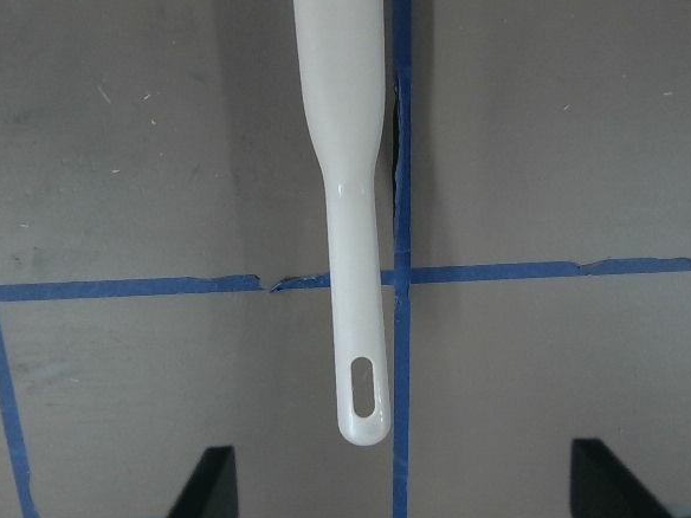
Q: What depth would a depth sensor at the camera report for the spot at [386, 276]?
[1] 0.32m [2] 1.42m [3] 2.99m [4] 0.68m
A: [1] 0.32m
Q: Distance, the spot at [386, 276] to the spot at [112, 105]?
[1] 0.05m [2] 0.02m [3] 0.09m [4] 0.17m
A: [4] 0.17m
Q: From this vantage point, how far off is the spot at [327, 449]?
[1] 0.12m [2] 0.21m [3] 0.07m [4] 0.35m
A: [4] 0.35m
